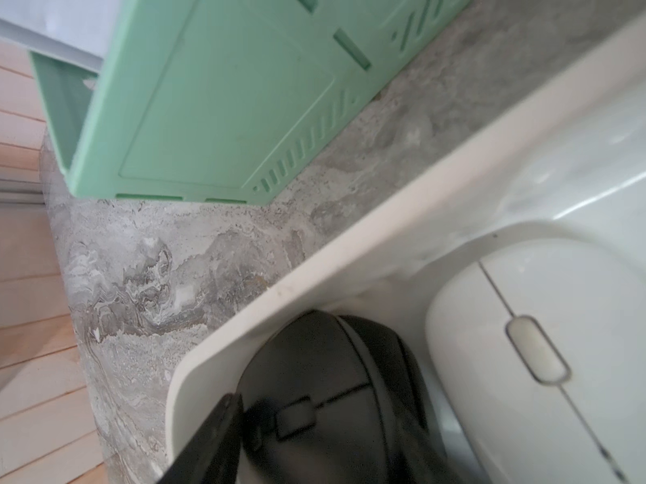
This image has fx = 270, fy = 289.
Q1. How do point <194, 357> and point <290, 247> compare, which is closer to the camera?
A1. In the depth comparison of point <194, 357> and point <290, 247>, the closer one is point <194, 357>.

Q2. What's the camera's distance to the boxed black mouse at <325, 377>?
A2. The boxed black mouse at <325, 377> sits 7.7 centimetres from the camera.

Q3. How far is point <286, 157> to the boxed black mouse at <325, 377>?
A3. The 3D distance between point <286, 157> and the boxed black mouse at <325, 377> comes to 8.3 centimetres.

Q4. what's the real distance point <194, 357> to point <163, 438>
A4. The Euclidean distance from point <194, 357> to point <163, 438> measures 23.5 centimetres.

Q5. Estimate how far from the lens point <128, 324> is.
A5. From the lens, point <128, 324> is about 26.8 centimetres away.

